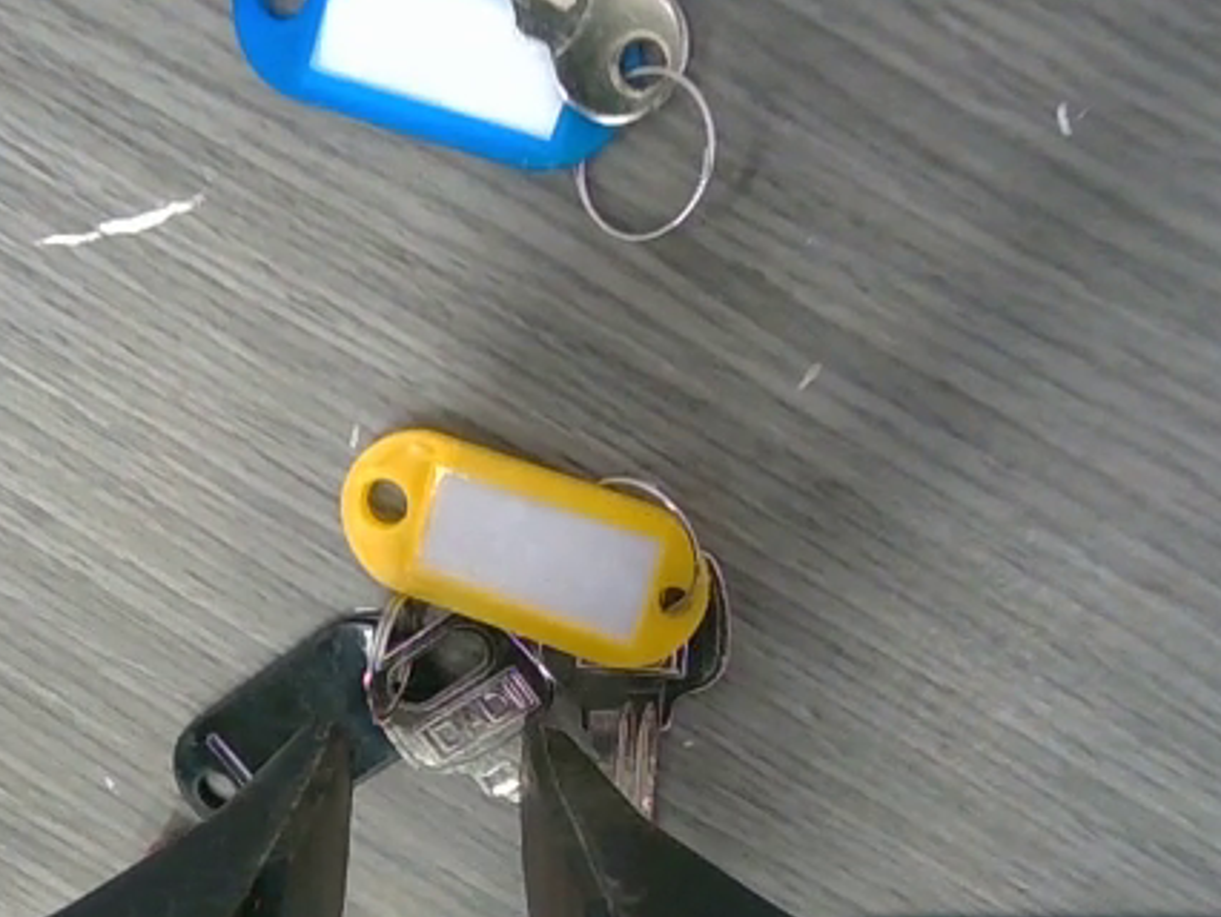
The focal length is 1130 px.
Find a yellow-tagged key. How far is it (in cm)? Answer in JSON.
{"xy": [523, 548], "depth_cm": 14.1}
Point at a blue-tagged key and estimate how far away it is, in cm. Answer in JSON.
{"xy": [408, 32], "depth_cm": 12.6}
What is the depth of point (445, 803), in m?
0.166
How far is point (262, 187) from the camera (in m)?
0.141
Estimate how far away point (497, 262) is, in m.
0.137
